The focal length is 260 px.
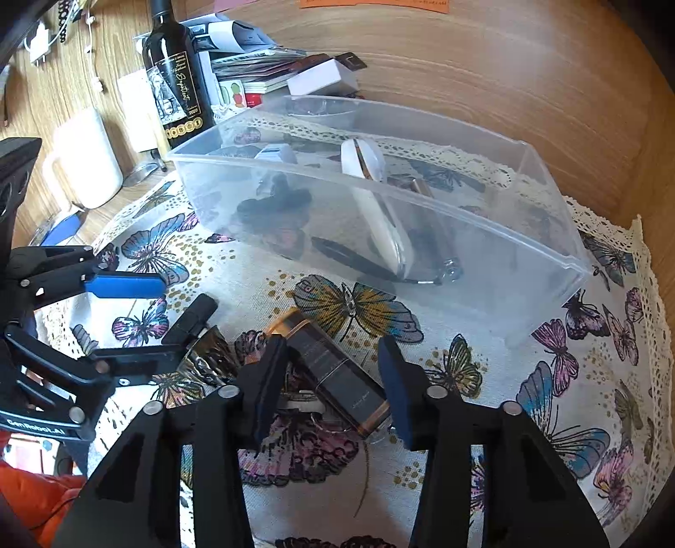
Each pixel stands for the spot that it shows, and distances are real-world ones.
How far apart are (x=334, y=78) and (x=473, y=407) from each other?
0.33 metres

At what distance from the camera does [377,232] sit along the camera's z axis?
0.12 meters

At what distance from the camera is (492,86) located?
0.21 metres

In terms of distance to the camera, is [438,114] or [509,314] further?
[438,114]

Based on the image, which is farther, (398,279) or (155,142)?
(155,142)

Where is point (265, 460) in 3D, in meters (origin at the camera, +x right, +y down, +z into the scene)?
(-0.031, 0.085, 0.098)

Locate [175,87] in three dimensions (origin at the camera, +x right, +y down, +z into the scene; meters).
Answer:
(-0.185, -0.229, 0.203)

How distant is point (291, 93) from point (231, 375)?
0.32 meters

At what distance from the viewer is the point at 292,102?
8.97 inches

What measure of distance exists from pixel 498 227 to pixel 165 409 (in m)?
0.14

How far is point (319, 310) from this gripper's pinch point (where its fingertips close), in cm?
2.8

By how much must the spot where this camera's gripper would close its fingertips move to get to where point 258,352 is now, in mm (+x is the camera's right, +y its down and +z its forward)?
(-40, 3, 4)

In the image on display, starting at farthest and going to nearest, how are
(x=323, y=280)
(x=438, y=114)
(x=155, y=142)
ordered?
1. (x=155, y=142)
2. (x=438, y=114)
3. (x=323, y=280)

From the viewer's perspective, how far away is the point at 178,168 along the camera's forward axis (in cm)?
14.6

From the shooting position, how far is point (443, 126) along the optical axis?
0.19 metres

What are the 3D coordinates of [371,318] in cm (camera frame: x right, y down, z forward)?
(2.2, 2.1, 14.2)

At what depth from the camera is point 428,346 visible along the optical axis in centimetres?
13.2

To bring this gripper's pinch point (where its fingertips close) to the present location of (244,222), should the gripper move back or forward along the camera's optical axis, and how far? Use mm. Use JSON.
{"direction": "forward", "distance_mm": 33}

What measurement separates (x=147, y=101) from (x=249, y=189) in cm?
35.9

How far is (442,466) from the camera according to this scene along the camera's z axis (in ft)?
0.15

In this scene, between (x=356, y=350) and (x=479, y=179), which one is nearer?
(x=356, y=350)

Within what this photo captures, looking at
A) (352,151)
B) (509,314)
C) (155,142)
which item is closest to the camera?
(509,314)

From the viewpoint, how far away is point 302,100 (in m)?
0.22

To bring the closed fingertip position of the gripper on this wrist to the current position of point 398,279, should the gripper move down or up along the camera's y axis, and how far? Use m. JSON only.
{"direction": "up", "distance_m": 0.037}

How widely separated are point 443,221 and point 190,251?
175 mm

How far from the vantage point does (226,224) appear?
0.17m

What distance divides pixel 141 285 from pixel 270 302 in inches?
3.51
